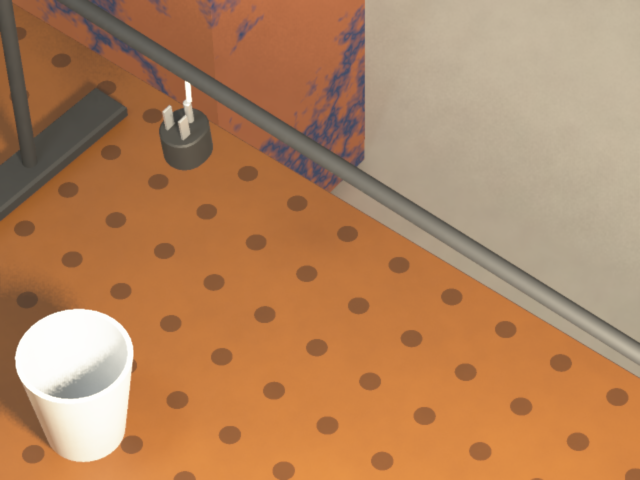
the cup at (78, 371) observed depth (m) = 1.5
pixel (45, 32)/the charger at (185, 137) closer to camera = charger at (185, 137)
pixel (305, 437) depth (from camera) (m) = 1.5
pixel (36, 370) camera depth (m) = 1.4
distance between the charger at (185, 137) and pixel (330, 162) (m) = 0.1
pixel (421, 388) range from camera (m) = 1.5
line length pixel (45, 32) to pixel (117, 440) (m) = 0.4
